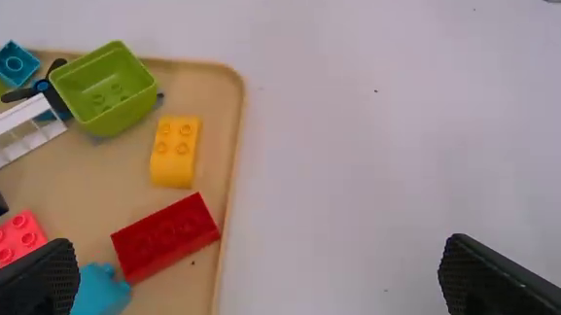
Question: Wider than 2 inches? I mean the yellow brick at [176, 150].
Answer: No.

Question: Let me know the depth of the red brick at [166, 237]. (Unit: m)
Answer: 0.250 meters.

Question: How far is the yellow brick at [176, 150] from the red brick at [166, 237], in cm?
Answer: 6.7 centimeters.

